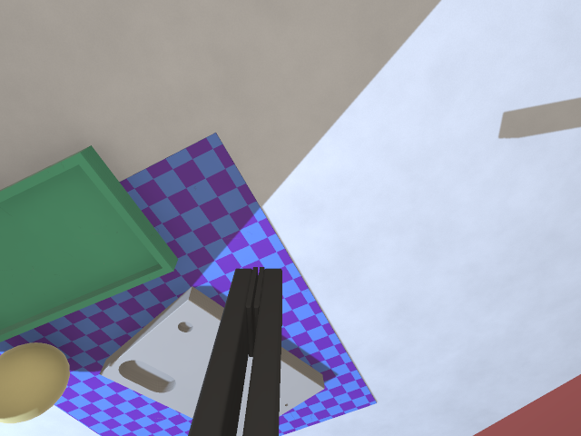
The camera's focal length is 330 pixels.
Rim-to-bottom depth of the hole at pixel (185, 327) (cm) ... 0.6 cm
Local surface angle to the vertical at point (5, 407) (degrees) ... 70 deg
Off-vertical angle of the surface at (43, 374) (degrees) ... 14 deg
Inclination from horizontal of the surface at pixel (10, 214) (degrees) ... 0 deg
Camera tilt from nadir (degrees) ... 29 deg
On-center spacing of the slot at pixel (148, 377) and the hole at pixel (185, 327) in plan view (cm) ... 8.4 cm
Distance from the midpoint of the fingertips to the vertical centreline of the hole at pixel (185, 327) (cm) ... 18.2 cm
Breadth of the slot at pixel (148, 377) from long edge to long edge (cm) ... 3.2 cm
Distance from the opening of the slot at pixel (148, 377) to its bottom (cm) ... 1.2 cm
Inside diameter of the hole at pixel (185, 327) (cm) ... 1.4 cm
